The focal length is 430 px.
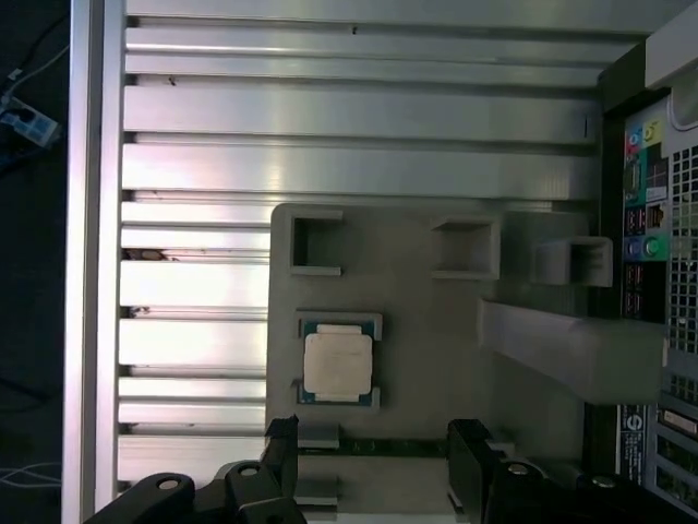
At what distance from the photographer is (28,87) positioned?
107.9 cm

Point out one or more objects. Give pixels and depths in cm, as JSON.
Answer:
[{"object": "slatted metal table", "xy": [328, 109], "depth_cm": 29.5}, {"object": "cpu", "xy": [339, 364], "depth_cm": 27.4}]

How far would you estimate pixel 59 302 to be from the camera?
108.0 centimetres

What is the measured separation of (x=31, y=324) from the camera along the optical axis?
107.8 cm

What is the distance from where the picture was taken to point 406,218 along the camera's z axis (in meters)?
0.289

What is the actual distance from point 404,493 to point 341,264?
0.161 m

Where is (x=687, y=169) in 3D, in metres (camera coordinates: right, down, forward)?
(0.183, -0.053, 0.231)

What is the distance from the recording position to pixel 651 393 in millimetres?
153

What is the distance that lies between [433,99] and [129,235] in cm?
22.8

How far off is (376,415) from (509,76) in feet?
0.820

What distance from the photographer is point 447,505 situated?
29.0 centimetres

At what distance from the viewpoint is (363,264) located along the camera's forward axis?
288 millimetres

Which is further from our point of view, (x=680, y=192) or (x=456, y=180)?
(x=456, y=180)

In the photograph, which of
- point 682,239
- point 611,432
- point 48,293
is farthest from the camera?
point 48,293

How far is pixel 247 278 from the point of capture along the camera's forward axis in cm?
29.3

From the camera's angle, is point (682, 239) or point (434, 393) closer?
point (682, 239)

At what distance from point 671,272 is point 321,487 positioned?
0.247 meters

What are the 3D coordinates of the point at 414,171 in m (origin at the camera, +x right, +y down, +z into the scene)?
(0.045, -0.065, 0.296)
